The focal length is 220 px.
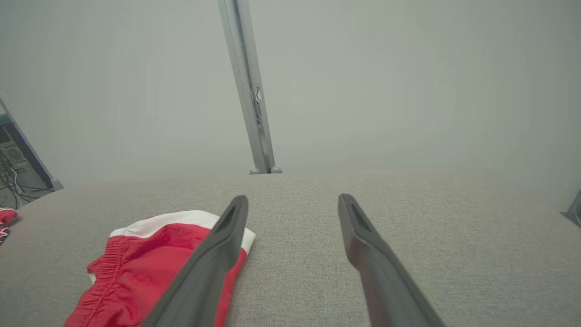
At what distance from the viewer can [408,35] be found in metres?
0.517

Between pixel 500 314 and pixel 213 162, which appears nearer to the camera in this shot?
pixel 500 314

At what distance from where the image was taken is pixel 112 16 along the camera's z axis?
23.30 inches

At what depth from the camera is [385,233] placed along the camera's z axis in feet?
0.890

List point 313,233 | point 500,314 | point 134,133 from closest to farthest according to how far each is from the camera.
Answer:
point 500,314
point 313,233
point 134,133

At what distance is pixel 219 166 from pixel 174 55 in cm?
36.0

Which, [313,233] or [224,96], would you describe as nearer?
[313,233]

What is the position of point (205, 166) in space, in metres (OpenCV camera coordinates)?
(-0.304, -0.056, 0.804)

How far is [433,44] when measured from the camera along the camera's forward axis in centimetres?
51.5

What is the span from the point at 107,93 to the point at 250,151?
1.646 feet

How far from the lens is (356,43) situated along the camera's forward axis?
548 millimetres

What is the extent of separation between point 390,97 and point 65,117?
110.7 centimetres

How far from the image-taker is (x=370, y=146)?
673 mm

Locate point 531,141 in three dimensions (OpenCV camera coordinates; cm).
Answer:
(64.7, -11.0, 56.9)

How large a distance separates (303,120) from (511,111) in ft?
1.773

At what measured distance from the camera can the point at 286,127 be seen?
2.282 feet

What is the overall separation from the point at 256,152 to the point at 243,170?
3.20 inches

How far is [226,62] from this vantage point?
2.024 ft

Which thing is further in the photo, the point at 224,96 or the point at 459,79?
the point at 224,96

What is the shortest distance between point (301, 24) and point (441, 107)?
42.1 centimetres

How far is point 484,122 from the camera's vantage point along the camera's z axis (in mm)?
574

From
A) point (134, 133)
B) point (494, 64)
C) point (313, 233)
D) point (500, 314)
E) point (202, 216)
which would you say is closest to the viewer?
point (500, 314)

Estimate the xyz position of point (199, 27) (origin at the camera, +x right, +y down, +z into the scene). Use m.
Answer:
(-0.240, -0.408, 0.580)
